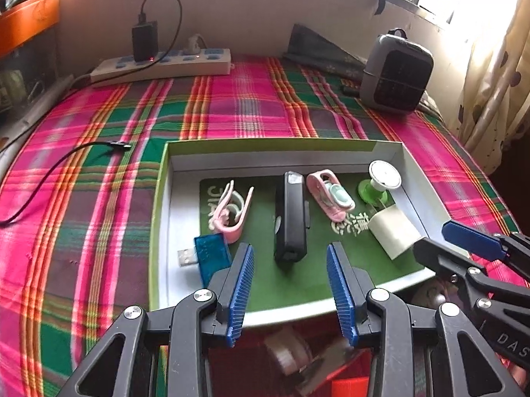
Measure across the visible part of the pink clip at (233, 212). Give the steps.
Physical size ≈ 2.3 cm
Endpoints: (216, 207), (246, 217)
Size in the image = √((246 − 216)² + (217 − 207)²) = 32 px
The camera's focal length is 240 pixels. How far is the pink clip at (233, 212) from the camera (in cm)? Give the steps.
Distance from the camera = focal length × physical size ÷ size in the image = 240 × 2.3 ÷ 32 = 17.2 cm
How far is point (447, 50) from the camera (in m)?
0.486
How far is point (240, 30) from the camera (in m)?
0.397
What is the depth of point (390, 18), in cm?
41.6
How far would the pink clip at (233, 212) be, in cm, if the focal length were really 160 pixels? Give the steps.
Distance from the camera = focal length × physical size ÷ size in the image = 160 × 2.3 ÷ 32 = 11.5 cm
